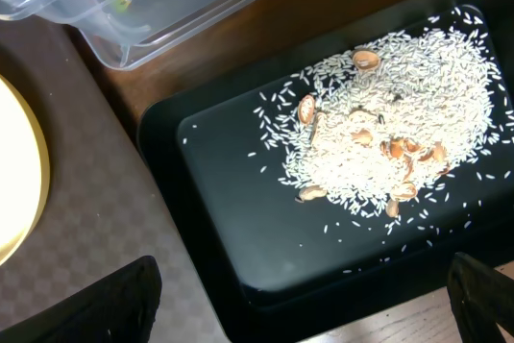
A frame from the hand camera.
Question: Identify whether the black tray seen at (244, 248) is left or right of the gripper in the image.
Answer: left

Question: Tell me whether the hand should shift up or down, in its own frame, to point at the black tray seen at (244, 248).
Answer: down

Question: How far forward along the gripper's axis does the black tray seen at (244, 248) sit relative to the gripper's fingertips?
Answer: 12.6 centimetres

